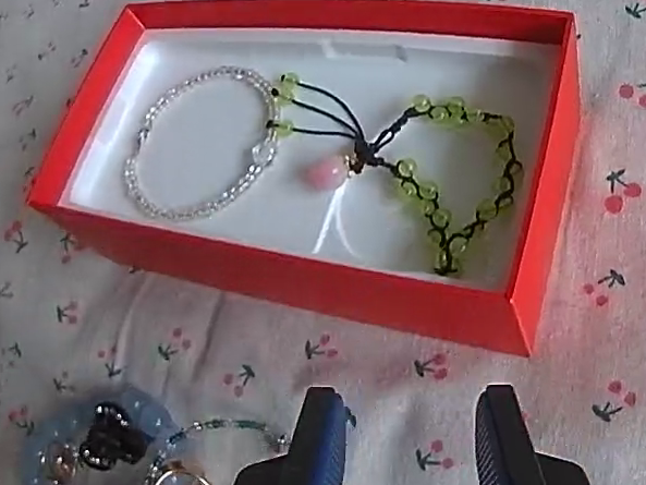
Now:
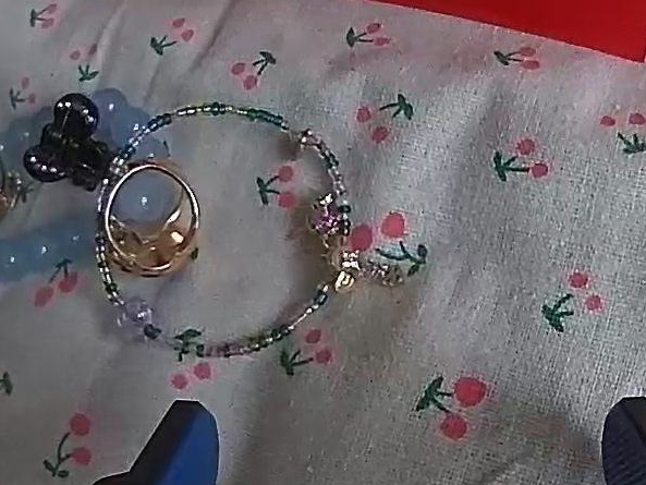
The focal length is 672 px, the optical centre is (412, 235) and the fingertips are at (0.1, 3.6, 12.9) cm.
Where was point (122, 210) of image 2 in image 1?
out of view
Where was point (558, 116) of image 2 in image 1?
[460, 419]
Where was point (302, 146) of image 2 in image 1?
[280, 444]
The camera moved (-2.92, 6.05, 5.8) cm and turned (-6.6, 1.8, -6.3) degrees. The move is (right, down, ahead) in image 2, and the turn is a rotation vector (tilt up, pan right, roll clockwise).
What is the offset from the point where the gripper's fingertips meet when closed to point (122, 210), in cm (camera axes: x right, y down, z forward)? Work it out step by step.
Same point in image 1: out of view, so can't triangulate
Estimated depth ≈ 16.4 cm
Right of the camera ≈ -7.6 cm
Down from the camera ≈ -0.7 cm
Offset = (right, down, depth) − fingertips = (-7.6, -0.7, 16.4) − (0.1, 3.6, 12.9) = (-7.7, -4.3, 3.5) cm
Between the fingers? no
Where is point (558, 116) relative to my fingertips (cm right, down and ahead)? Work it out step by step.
Same point in image 1: (460, 419)
Lens distortion: small
With the camera's turn undone = (460, 419) rotated by (6.6, -1.8, 6.3) degrees = (422, 341)
Disparity in y = 341 − 116 = 225 px
Pixels from centre = 341 − 235 = 106 px
Depth = (focal length × move down − pixels from centre × move ahead) ÷ disparity = (672 × 6.05 − 106 × 5.8) ÷ 225 = (4065.6 − 614.8) ÷ 225 = 3450.8 ÷ 225 = 15.3 cm
Right of the camera = (x − centre x) × depth ÷ focal length = (558 − 412) × 15.3 ÷ 672 = 3.3 cm
Down from the camera = (y − centre y) × depth ÷ focal length = (116 − 235) × 15.3 ÷ 672 = -2.7 cm
Offset = (right, down, depth) − fingertips = (3.3, -2.7, 15.3) − (0.1, 3.6, 12.9) = (3.2, -6.3, 2.4) cm
Between the fingers? no
